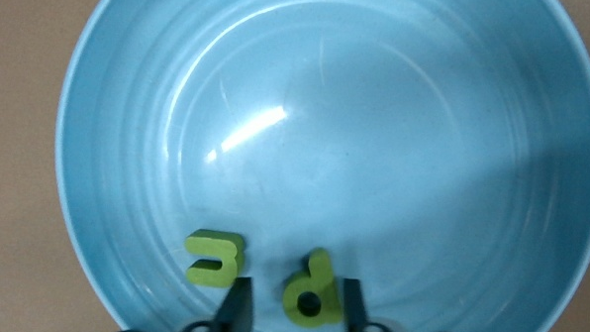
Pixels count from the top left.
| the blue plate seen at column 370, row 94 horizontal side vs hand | Right. |
